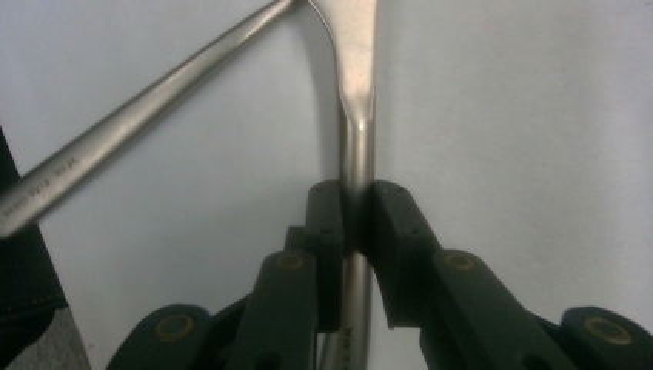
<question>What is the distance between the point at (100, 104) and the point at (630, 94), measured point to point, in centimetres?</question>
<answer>Roughly 18.8 cm.</answer>
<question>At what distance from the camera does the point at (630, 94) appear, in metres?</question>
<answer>Roughly 0.125 m.</answer>
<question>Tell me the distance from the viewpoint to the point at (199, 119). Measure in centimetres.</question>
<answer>Roughly 11.2 cm.</answer>
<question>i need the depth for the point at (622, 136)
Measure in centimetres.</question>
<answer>Roughly 12.7 cm.</answer>
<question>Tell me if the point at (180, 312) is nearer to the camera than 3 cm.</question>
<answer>No.</answer>
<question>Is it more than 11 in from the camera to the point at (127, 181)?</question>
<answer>No.</answer>
